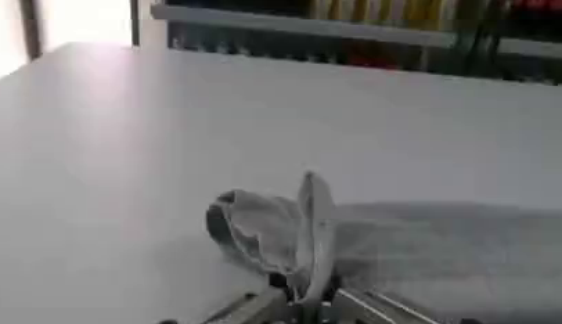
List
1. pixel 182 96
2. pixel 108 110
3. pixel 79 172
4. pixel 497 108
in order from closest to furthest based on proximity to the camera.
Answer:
pixel 79 172, pixel 108 110, pixel 182 96, pixel 497 108

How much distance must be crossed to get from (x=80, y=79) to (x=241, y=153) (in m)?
0.228

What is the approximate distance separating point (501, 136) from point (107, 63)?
1.445ft

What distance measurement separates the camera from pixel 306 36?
5.038 ft

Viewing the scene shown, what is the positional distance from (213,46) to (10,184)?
1305 millimetres

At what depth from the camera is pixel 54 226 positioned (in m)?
0.254

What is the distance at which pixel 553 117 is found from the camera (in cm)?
51.6

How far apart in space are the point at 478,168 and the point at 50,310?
1.057 ft

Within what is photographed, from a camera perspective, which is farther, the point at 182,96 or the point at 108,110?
the point at 182,96

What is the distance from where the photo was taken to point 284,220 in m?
0.246

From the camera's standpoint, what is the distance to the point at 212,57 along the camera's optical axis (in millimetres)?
602

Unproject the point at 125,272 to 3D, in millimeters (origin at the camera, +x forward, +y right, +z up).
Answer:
(226, -78, -55)

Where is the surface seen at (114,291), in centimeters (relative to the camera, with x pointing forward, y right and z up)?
(21.4, -7.9, -6.1)

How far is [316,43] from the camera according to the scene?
5.091ft

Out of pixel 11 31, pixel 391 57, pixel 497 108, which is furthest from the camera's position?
pixel 11 31

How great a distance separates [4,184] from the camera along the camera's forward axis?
11.24 inches

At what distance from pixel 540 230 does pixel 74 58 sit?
0.507m

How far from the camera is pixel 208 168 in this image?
1.087 ft

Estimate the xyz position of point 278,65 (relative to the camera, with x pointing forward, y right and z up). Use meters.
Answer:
(0.591, -0.003, 0.124)

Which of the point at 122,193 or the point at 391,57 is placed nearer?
the point at 122,193

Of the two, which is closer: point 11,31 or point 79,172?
point 79,172

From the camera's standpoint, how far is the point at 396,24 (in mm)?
1336

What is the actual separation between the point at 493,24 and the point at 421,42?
7.59 inches
